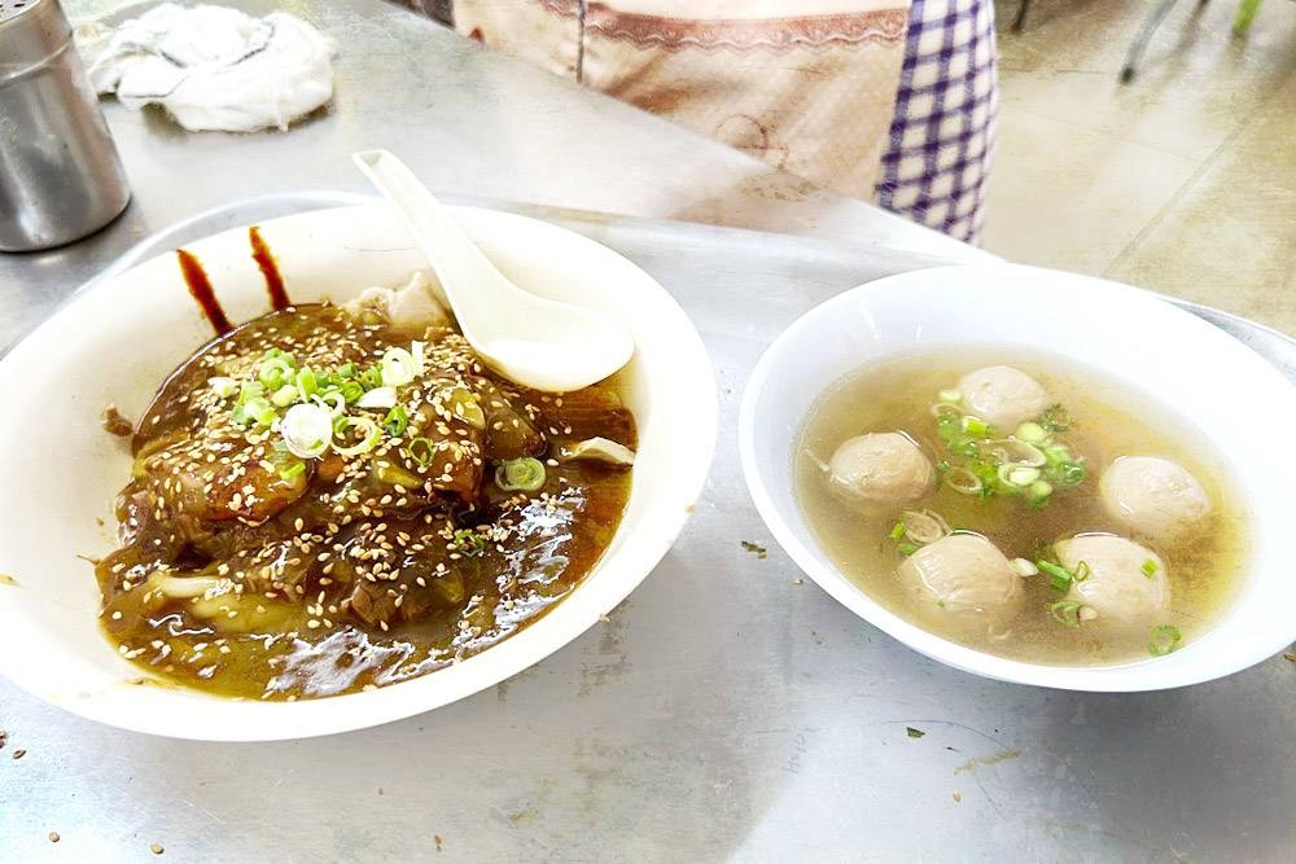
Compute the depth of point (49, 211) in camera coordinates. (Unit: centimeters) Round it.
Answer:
56 centimetres
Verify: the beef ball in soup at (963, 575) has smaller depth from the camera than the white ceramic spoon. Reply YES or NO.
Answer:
YES
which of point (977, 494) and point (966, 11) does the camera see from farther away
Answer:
Point (966, 11)
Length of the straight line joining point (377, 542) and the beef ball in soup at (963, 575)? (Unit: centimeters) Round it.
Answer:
18 centimetres
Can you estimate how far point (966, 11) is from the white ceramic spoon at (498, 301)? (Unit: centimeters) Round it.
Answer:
27 centimetres
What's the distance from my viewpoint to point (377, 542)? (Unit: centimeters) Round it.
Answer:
39 centimetres
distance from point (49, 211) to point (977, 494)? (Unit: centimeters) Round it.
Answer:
41 centimetres
